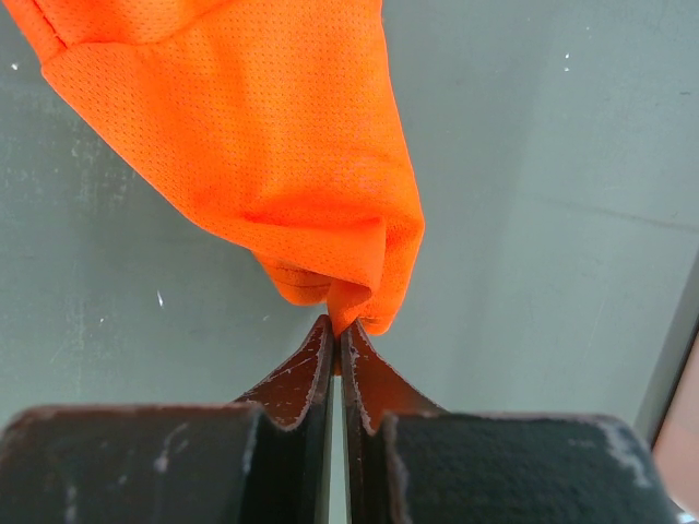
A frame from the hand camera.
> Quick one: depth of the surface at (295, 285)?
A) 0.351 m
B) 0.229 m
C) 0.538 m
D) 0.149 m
D) 0.149 m
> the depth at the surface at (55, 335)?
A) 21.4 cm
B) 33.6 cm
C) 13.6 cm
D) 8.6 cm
C) 13.6 cm
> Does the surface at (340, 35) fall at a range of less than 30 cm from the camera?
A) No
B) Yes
B) Yes
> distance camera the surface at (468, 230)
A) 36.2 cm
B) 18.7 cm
B) 18.7 cm
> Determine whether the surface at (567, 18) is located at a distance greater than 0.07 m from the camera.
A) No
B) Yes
B) Yes
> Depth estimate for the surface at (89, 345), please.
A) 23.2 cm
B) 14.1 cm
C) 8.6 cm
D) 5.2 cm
B) 14.1 cm
